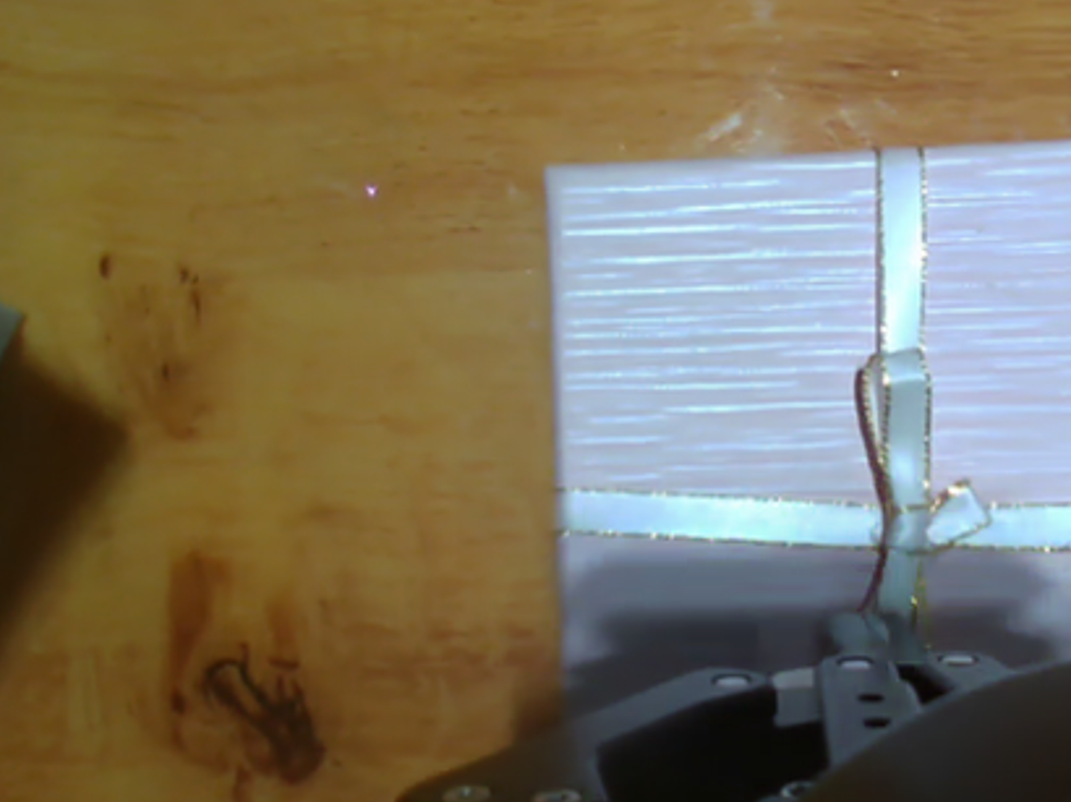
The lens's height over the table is 27 cm.
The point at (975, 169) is 3 cm above the table.
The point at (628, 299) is 3 cm above the table.
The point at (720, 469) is 3 cm above the table.
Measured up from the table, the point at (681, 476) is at 3 cm.
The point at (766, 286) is 3 cm above the table.
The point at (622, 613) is 3 cm above the table.
